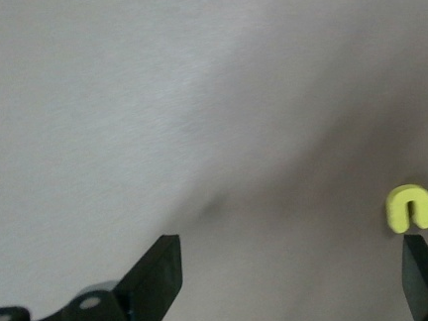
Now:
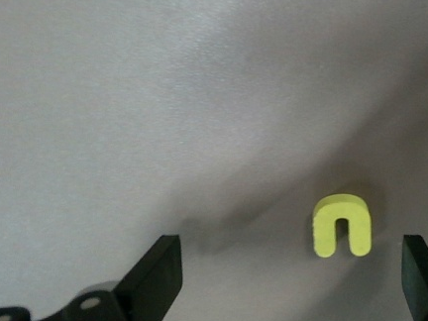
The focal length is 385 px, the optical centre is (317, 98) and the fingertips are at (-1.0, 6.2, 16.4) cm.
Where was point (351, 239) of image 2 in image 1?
[418, 216]
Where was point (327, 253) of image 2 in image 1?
[402, 228]
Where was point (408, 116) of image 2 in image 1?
out of view
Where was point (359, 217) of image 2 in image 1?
[422, 199]
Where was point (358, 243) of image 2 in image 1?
[423, 219]
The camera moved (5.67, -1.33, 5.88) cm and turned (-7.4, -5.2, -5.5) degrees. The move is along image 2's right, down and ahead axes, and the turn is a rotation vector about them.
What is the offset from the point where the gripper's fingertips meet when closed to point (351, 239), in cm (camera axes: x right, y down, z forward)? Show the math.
Match in image 1: (418, 216)
Lens distortion: small
With the camera's turn undone = (418, 216) rotated by (7.4, 5.2, 5.5) degrees = (443, 176)
Shift in x = 443 - 351 = 92 px
Pixels from centre = 443 - 317 = 126 px
Depth = (focal length * move right - pixels from centre * move ahead) / shift = (385 * 5.67 - 126 * 5.88) / 92 = (2182.95 - 740.88) / 92 = 1442.07 / 92 = 15.7 cm
Right of the camera = (x - centre x) * depth / focal length = (351 - 317) * 15.7 / 385 = 1.4 cm
Down from the camera = (y - centre y) * depth / focal length = (239 - 98) * 15.7 / 385 = 5.7 cm
From the fingertips = (right, down, depth) - fingertips = (1.4, 5.7, 15.7) - (-1.0, 6.2, 16.4) = (2.4, -0.5, -0.7) cm
If I closed now, would that point be between the fingertips? maybe
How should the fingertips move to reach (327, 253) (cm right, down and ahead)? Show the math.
Match in image 1: (402, 228)
Lens distortion: small
With the camera's turn undone = (402, 228) rotated by (7.4, 5.2, 5.5) degrees = (425, 186)
Shift in x = 425 - 327 = 98 px
Pixels from centre = 425 - 317 = 108 px
Depth = (focal length * move right - pixels from centre * move ahead) / shift = (385 * 5.67 - 108 * 5.88) / 98 = (2182.95 - 635.04) / 98 = 1547.91 / 98 = 15.8 cm
Right of the camera = (x - centre x) * depth / focal length = (327 - 317) * 15.8 / 385 = 0.4 cm
Down from the camera = (y - centre y) * depth / focal length = (253 - 98) * 15.8 / 385 = 6.4 cm
From the fingertips = (right, down, depth) - fingertips = (0.4, 6.4, 15.8) - (-1.0, 6.2, 16.4) = (1.4, 0.2, -0.6) cm
If I closed now, would that point be between the fingertips? yes
